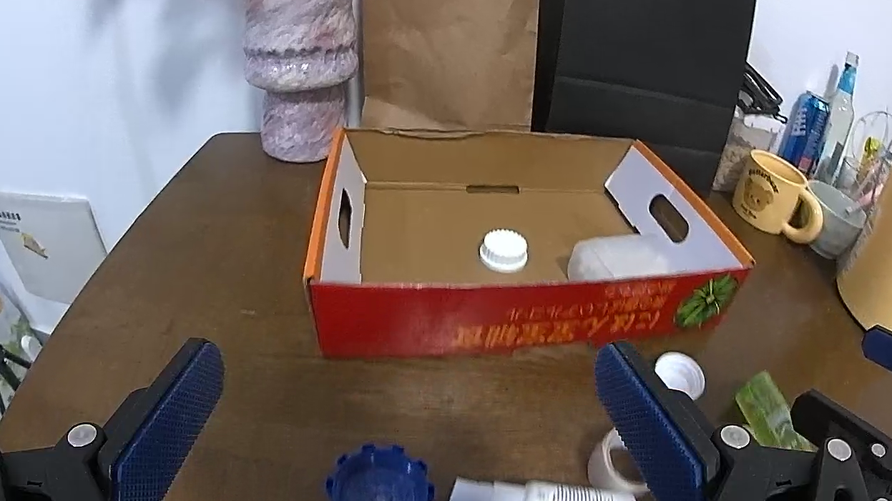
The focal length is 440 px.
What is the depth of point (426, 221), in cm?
41.3
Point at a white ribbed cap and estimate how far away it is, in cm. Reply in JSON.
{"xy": [503, 250], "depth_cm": 35.5}
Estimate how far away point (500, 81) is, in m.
0.47
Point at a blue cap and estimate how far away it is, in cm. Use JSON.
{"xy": [378, 488], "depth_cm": 19.3}
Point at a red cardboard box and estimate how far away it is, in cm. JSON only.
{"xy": [525, 324], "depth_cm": 26.3}
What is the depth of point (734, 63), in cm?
39.3
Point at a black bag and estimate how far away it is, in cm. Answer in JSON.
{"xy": [647, 38], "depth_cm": 39.9}
